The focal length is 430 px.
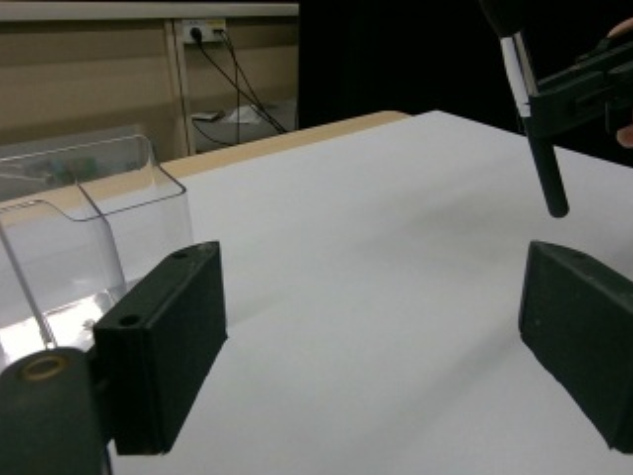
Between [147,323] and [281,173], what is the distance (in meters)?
0.417

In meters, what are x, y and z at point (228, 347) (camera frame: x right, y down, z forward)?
(-0.052, 0.065, 0.257)

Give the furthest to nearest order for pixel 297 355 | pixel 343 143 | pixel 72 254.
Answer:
pixel 343 143 > pixel 297 355 > pixel 72 254

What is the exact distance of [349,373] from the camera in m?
0.242

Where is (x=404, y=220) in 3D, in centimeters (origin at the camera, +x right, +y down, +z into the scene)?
(8.1, -1.6, 39.3)

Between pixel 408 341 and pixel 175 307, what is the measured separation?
213 millimetres

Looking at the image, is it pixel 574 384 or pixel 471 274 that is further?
pixel 471 274

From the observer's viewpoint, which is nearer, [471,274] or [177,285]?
[177,285]

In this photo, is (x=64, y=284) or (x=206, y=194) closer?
(x=64, y=284)

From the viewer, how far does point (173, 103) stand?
1584mm

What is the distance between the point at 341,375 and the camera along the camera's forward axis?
0.241 m

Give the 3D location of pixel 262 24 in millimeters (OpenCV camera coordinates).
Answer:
(-207, -816, 1651)

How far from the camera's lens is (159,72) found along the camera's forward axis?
149.4cm

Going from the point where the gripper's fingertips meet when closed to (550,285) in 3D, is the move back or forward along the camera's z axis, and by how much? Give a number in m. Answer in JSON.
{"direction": "back", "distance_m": 0.024}

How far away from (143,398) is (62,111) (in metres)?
1.548

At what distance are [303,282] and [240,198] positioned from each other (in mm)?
143

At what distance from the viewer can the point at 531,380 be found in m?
0.239

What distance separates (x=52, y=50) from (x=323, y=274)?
1.335 metres

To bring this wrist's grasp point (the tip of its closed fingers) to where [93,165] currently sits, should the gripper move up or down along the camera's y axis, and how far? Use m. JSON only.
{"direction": "up", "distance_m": 0.049}

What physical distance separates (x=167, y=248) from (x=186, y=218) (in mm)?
19

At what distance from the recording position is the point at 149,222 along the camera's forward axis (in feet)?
0.734

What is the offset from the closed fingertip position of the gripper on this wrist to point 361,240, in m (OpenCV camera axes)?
(0.022, -0.005, 0.250)

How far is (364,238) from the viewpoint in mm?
367

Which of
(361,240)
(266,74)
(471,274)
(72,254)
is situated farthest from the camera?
(266,74)

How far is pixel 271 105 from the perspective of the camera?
1872 mm

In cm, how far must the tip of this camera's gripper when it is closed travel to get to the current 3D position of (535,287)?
3.9

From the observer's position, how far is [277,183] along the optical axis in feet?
1.482
